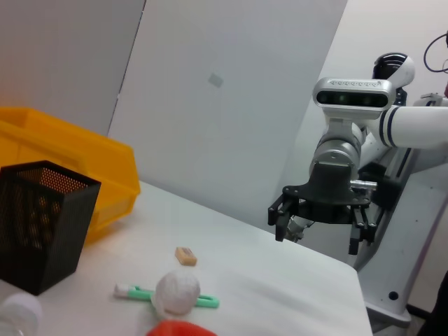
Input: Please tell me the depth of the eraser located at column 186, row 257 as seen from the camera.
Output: 0.597 metres.
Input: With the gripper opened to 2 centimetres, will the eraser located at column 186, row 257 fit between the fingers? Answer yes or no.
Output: No.
